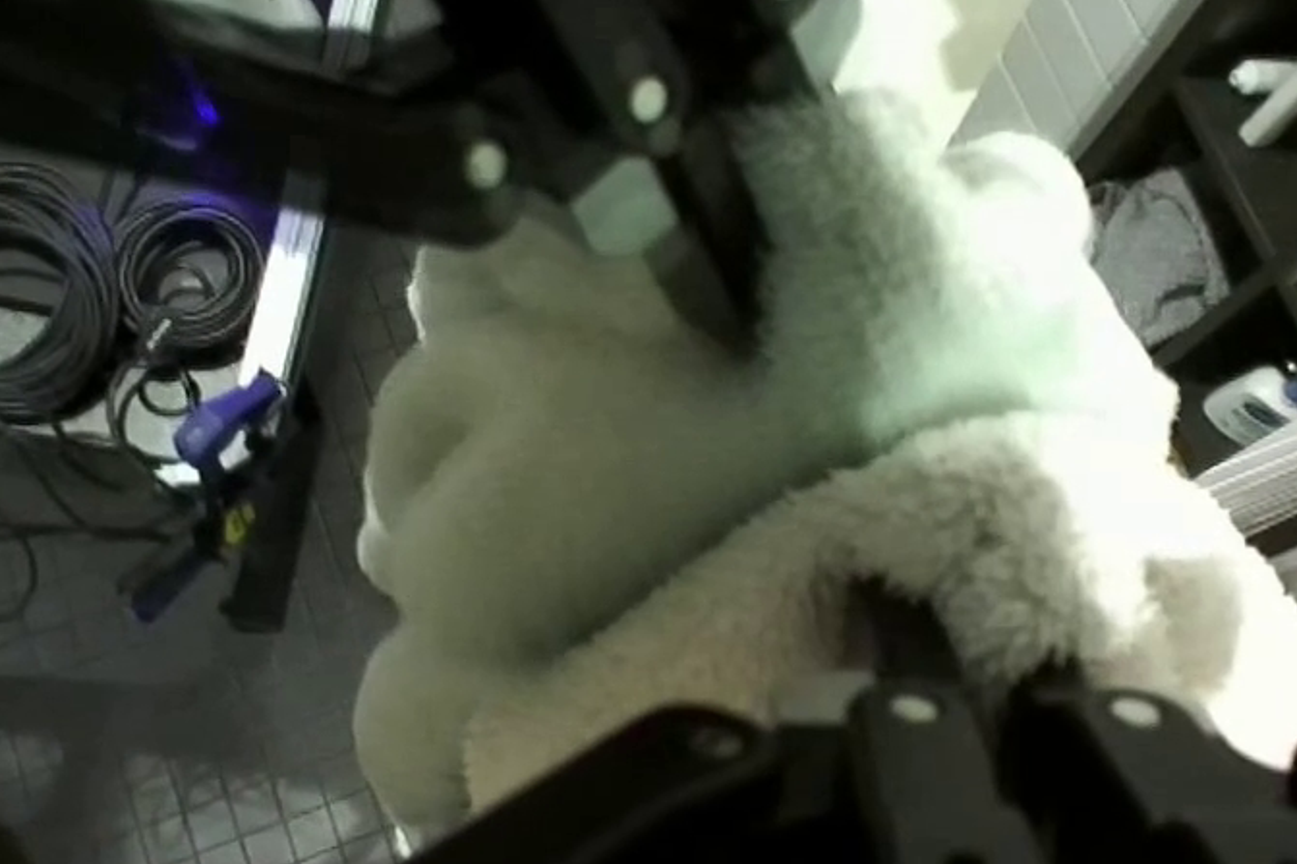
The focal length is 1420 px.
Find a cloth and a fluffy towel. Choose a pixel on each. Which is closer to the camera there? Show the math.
Cloth: at (1156, 258), depth ≈ 138.1 cm
Fluffy towel: at (640, 489), depth ≈ 16.4 cm
Depths: 16.4 < 138.1
Answer: fluffy towel
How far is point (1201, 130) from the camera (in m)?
1.256
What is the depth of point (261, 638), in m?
1.675
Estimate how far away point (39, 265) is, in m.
0.926
